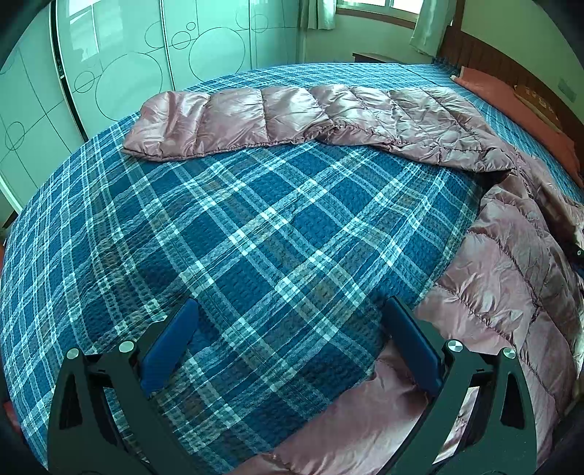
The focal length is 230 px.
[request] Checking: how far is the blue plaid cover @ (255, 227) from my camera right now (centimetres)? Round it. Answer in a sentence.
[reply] The blue plaid cover @ (255, 227) sits 13 centimetres from the camera.
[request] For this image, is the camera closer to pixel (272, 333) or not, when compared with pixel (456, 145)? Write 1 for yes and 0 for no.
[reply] 1
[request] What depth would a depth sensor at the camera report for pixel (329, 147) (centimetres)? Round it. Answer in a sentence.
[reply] From the viewpoint of this photo, pixel (329, 147) is 18 centimetres away.
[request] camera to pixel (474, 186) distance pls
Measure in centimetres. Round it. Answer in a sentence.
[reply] Pixel (474, 186) sits 17 centimetres from the camera.
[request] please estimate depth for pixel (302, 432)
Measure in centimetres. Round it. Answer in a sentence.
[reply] The range from the camera to pixel (302, 432) is 7 centimetres.
